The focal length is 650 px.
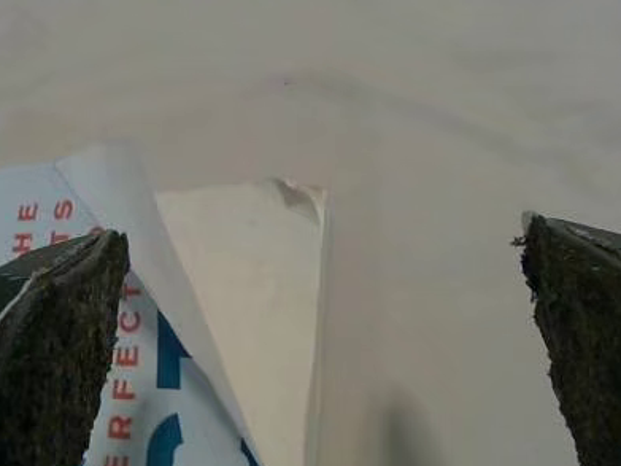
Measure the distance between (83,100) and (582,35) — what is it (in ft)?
0.70

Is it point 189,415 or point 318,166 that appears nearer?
point 189,415

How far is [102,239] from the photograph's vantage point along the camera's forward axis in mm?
102

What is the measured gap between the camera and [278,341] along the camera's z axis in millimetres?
187

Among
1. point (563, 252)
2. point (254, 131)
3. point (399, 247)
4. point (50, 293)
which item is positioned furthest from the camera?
point (254, 131)

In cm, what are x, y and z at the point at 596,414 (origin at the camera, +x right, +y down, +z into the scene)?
(3.7, 2.3, 8.8)

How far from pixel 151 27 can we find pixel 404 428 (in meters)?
0.22

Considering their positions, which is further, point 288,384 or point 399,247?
point 399,247

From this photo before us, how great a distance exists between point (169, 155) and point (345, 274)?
9.3 centimetres

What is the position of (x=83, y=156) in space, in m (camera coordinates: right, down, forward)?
(-0.075, -0.025, 0.206)

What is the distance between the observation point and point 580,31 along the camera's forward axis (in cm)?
25.2

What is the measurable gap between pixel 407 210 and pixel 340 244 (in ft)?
0.09

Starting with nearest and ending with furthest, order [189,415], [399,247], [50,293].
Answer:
[50,293] → [189,415] → [399,247]

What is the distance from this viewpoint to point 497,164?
0.23 m

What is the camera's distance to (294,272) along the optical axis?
19.8 centimetres

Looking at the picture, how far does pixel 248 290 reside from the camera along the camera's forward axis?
0.641 ft

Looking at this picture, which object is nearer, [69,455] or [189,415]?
[69,455]

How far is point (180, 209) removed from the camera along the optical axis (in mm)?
214

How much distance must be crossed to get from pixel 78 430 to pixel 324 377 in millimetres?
122

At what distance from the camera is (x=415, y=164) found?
236mm

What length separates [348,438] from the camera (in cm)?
19.2

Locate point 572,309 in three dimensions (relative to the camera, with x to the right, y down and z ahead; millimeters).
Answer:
(37, 11, 95)

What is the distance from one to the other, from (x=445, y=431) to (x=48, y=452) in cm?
13.6
